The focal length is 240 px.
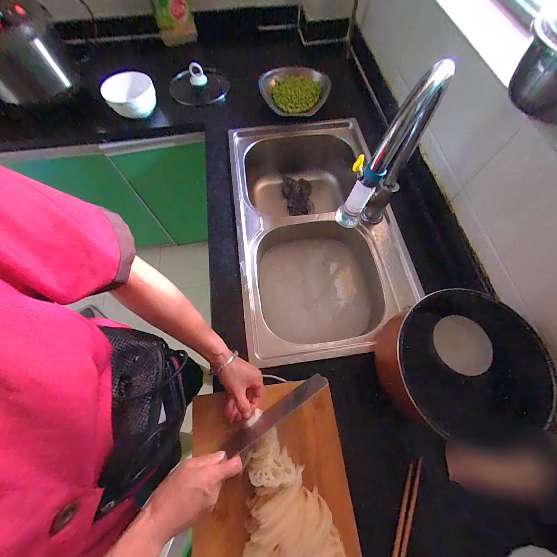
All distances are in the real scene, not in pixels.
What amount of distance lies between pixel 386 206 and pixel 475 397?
1.419 feet

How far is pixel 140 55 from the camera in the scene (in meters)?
0.84

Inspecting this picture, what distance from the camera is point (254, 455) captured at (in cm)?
38.5

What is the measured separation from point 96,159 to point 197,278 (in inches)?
27.00

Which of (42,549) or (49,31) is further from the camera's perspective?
(49,31)

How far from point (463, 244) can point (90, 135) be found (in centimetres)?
111.3

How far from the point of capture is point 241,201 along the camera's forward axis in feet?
2.15

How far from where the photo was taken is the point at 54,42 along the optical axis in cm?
67.3

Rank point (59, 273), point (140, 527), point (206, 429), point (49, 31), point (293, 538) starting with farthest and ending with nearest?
point (49, 31), point (206, 429), point (293, 538), point (140, 527), point (59, 273)

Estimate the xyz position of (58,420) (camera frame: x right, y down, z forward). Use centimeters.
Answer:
(-16.8, 10.8, 18.4)

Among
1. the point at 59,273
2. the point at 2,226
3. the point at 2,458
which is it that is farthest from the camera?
the point at 59,273

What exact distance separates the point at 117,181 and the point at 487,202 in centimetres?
115.0

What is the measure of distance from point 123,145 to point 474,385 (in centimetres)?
111.5

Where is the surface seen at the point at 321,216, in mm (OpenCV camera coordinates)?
(114, -163, 640)

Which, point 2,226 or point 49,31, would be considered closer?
point 2,226

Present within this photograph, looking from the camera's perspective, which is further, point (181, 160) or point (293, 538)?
point (181, 160)

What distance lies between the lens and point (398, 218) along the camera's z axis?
611 mm

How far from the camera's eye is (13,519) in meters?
0.16

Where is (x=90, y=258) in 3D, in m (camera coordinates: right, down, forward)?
(-0.201, -0.021, 0.258)

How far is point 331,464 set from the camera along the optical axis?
1.352 feet

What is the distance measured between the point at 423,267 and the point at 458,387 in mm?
279

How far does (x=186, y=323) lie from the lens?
37.3 centimetres

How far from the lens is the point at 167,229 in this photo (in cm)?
119.5
